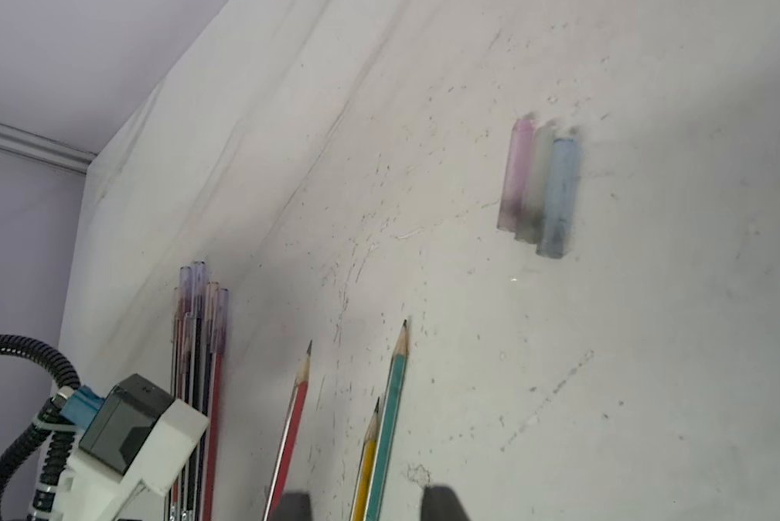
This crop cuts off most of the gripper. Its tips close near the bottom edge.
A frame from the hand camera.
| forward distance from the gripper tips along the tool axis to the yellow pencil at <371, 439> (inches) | 5.0 |
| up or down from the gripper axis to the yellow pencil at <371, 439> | down |
